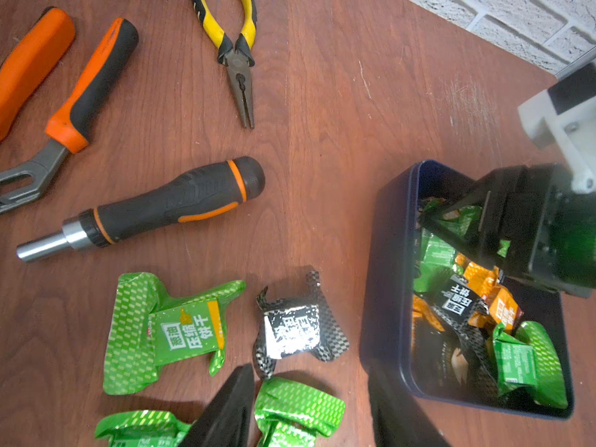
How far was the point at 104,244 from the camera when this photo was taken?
17.0 centimetres

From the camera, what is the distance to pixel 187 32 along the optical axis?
0.252 m

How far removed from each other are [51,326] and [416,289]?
276mm

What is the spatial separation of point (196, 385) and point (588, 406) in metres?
0.462

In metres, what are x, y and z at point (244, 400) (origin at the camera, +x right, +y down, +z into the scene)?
(-0.017, 0.053, 0.079)

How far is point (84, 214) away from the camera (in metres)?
0.164

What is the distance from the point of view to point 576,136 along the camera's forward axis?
162 mm

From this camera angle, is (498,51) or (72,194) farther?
(498,51)

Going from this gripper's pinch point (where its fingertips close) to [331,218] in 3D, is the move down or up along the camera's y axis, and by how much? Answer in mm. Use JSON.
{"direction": "up", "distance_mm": 57}

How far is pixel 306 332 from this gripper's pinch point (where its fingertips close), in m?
0.094

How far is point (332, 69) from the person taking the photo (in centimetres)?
30.3

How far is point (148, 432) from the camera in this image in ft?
0.502

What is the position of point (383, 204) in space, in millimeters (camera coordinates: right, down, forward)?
(87, -17, 248)

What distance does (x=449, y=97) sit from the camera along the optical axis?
368mm

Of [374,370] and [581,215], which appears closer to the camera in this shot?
[374,370]

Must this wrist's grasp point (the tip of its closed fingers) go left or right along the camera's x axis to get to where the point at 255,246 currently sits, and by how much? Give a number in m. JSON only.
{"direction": "left", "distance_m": 0.041}

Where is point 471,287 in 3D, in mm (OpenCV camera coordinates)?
(167, 58, 227)

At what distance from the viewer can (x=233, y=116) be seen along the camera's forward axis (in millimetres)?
242

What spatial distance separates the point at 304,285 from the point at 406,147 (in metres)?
0.211

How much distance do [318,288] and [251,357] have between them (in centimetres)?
7.1

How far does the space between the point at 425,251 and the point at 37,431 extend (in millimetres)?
301

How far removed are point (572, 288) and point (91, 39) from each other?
402 millimetres

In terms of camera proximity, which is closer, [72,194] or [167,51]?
[72,194]

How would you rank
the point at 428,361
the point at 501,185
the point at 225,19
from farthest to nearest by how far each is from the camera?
1. the point at 225,19
2. the point at 428,361
3. the point at 501,185

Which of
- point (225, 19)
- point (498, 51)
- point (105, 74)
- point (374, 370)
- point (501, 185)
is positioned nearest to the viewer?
point (374, 370)

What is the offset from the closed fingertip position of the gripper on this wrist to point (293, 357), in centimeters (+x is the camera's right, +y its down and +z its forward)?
(-0.9, 4.8, 10.5)

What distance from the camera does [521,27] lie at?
46.2 centimetres
